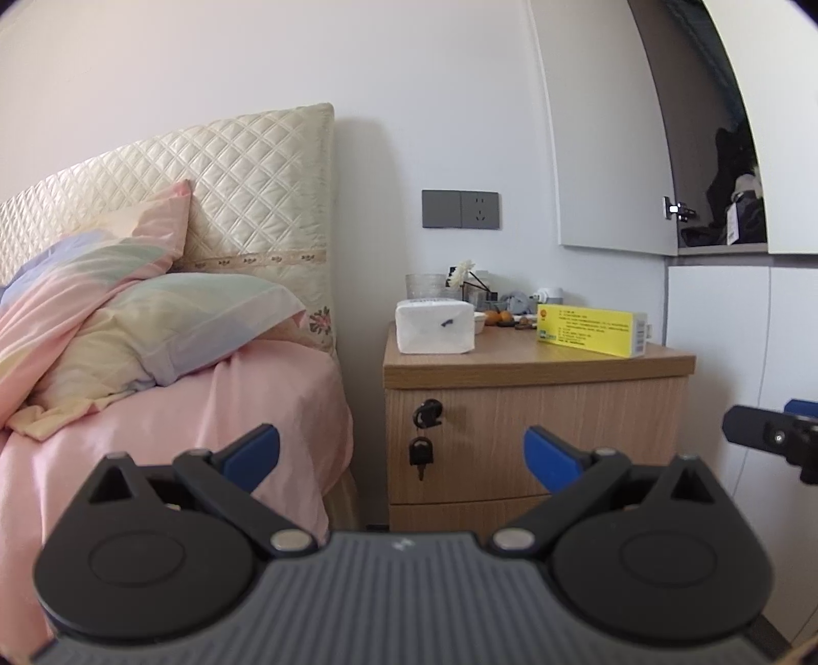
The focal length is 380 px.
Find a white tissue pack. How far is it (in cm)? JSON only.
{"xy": [435, 324], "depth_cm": 42.0}
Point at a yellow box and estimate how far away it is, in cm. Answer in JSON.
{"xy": [606, 331], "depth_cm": 40.5}
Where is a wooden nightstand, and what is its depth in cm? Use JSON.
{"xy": [515, 382], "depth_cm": 38.0}
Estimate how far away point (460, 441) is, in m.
0.397
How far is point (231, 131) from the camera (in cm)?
63.8
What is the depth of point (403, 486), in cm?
40.4
